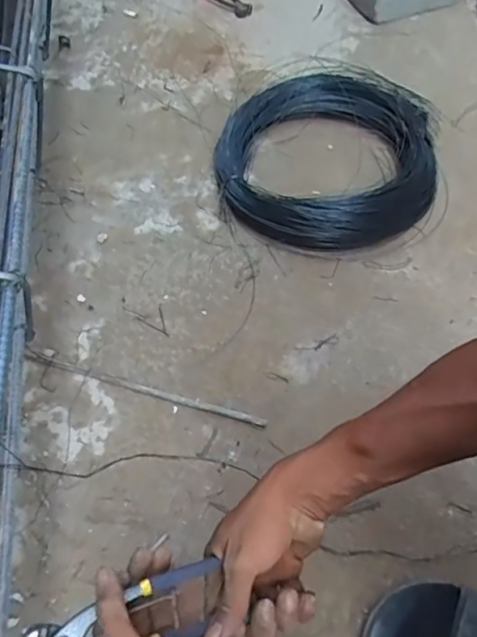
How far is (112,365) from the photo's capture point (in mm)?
632

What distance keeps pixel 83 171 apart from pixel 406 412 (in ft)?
1.96

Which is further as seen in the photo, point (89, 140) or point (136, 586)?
point (89, 140)

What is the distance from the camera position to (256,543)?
0.41 m

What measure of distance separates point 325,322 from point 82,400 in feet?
0.98

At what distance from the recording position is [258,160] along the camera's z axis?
79.8 centimetres

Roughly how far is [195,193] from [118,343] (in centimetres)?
25.9

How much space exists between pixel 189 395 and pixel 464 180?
48.9 cm

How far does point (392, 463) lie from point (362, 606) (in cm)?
18.5

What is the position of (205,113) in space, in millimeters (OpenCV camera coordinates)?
(-52, -319, 849)

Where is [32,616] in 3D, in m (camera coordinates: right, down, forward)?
(-0.190, 0.275, 0.499)

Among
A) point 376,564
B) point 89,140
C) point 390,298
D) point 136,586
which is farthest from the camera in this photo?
point 89,140

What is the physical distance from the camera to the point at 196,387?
62.2 centimetres

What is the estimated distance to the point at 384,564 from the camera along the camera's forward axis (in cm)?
52.3

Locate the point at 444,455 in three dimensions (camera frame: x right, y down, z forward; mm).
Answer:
(150, 100, 406)

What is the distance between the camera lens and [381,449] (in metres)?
0.41

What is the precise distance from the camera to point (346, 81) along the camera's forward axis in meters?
0.81

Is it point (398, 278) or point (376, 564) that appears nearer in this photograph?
point (376, 564)

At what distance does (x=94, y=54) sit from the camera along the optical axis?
94.2cm

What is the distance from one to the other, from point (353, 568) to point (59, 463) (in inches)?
12.39

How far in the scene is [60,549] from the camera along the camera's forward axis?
532 mm

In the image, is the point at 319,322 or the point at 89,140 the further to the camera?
the point at 89,140

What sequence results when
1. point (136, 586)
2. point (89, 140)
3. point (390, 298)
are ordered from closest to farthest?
point (136, 586) < point (390, 298) < point (89, 140)
